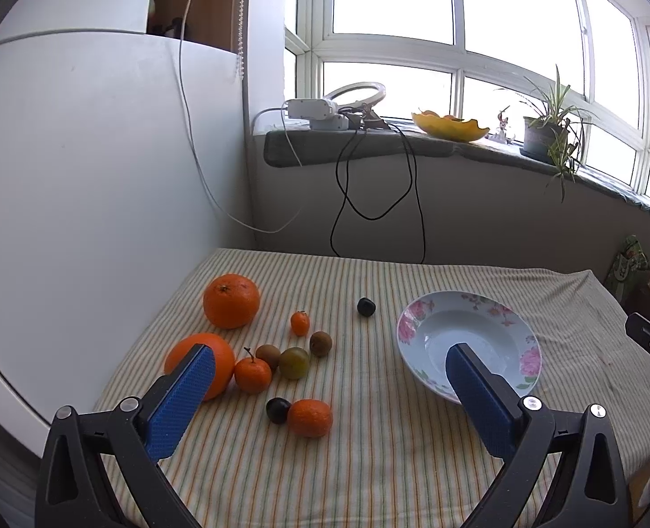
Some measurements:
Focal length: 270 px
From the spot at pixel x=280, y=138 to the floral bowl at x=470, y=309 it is 50.3 cm.
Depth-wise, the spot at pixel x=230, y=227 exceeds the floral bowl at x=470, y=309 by 23.8 cm.
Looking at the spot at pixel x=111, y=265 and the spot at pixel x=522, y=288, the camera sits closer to the spot at pixel x=111, y=265.
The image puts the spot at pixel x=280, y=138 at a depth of 55.6 cm.
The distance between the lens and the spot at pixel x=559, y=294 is 35.4 cm.
